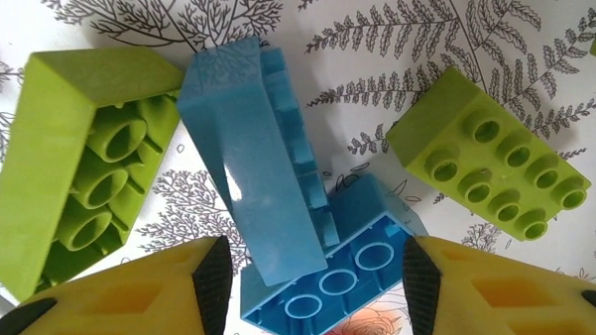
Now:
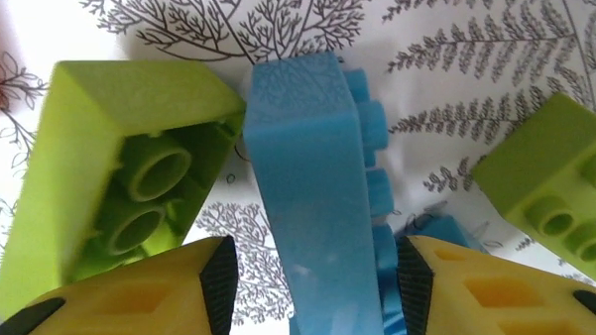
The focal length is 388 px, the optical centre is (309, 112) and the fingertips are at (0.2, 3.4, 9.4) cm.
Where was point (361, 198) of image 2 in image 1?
[281, 152]
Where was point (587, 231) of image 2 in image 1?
[472, 177]
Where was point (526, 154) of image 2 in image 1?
[424, 117]
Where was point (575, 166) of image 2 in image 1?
[456, 123]
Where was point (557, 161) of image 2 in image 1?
[445, 120]
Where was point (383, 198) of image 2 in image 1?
[301, 152]
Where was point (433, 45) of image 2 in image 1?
[343, 28]
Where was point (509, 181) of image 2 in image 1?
[411, 140]
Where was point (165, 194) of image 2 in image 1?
[127, 157]
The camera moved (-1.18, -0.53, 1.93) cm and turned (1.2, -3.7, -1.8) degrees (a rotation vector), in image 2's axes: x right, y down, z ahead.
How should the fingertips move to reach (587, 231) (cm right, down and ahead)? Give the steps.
Match in image 1: (472, 177)
Lens distortion: small
With the camera's turn undone = (472, 177) rotated by (-1.2, 3.7, 1.8) degrees = (501, 193)
Parallax in x = 501 - 587 = -86 px
Pixels from centre = 501 - 309 = 192 px
Depth = (focal length · move right - pixels from centre · move ahead) / parallax = (388 · (-1.18) - 192 · 1.93) / (-86) = (-457.84 - 370.56) / (-86) = -828.4 / (-86) = 9.6 cm
Right of the camera = (x - centre x) · depth / focal length = (587 - 309) · 9.6 / 388 = 6.9 cm
Down from the camera = (y - centre y) · depth / focal length = (231 - 112) · 9.6 / 388 = 2.9 cm
Offset = (right, down, depth) - fingertips = (6.9, 2.9, 9.6) - (0.2, 3.4, 9.4) = (6.7, -0.5, 0.2) cm
Between the fingers? no
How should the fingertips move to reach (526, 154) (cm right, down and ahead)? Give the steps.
Match in image 1: (424, 117)
Lens distortion: small
With the camera's turn undone = (424, 117) rotated by (-1.2, 3.7, 1.8) degrees = (452, 129)
Parallax in x = 452 - 526 = -74 px
Pixels from centre = 452 - 309 = 143 px
Depth = (focal length · move right - pixels from centre · move ahead) / parallax = (388 · (-1.18) - 143 · 1.93) / (-74) = (-457.84 - 275.99) / (-74) = -733.83 / (-74) = 9.9 cm
Right of the camera = (x - centre x) · depth / focal length = (526 - 309) · 9.9 / 388 = 5.5 cm
Down from the camera = (y - centre y) · depth / focal length = (154 - 112) · 9.9 / 388 = 1.1 cm
Offset = (right, down, depth) - fingertips = (5.5, 1.1, 9.9) - (0.2, 3.4, 9.4) = (5.3, -2.3, 0.5) cm
Between the fingers? no
